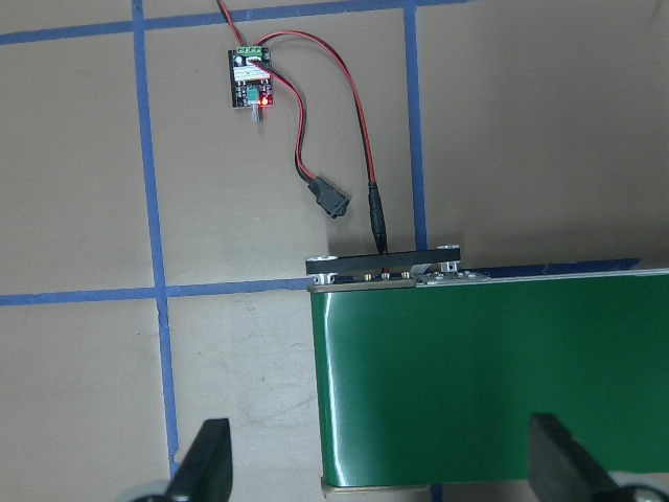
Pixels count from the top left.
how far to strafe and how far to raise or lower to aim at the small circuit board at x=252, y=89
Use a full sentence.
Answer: Before approaching the small circuit board, the arm must first move 3.5 inches to the left and 6.6 inches up.
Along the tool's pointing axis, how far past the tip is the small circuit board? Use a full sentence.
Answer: Along the tool axis, the small circuit board sits beyond the tool tip by 10.9 inches.
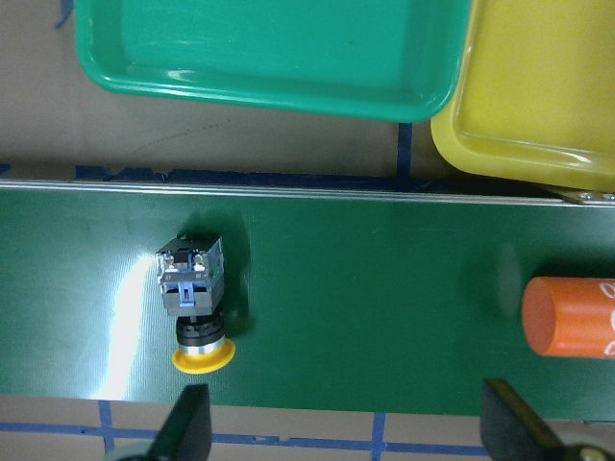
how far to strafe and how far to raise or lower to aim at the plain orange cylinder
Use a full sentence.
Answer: Before approaching the plain orange cylinder, the arm must first move 5.3 inches to the right and 0.0 inches up.
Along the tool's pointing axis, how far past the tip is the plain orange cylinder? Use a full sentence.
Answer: Along the tool axis, the plain orange cylinder sits beyond the tool tip by 3.7 inches.
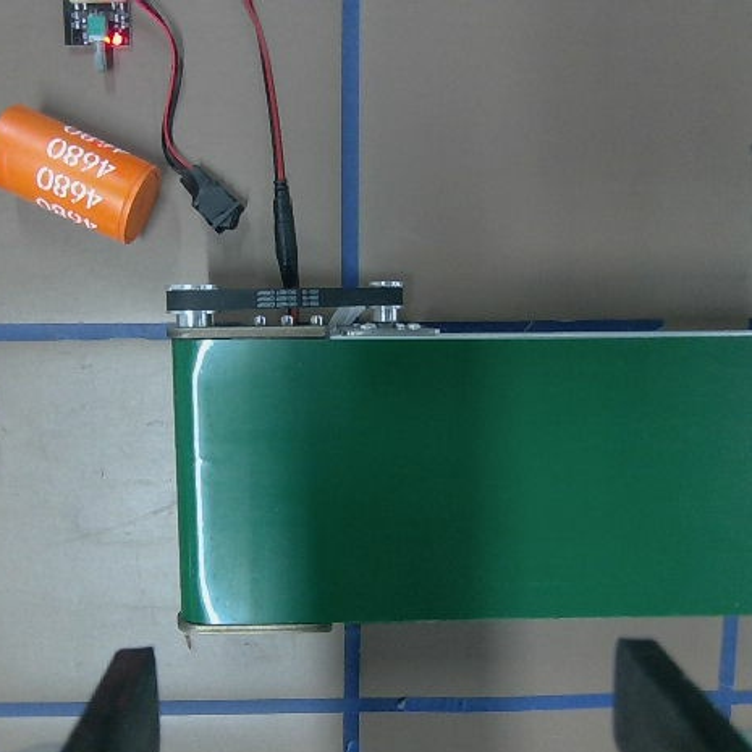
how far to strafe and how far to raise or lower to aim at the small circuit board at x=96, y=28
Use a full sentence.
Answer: Before approaching the small circuit board at x=96, y=28, the arm must first move 5.4 inches to the left and 8.9 inches up.
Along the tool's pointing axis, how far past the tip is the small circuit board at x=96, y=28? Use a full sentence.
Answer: Along the tool axis, the small circuit board at x=96, y=28 sits beyond the tool tip by 10.8 inches.
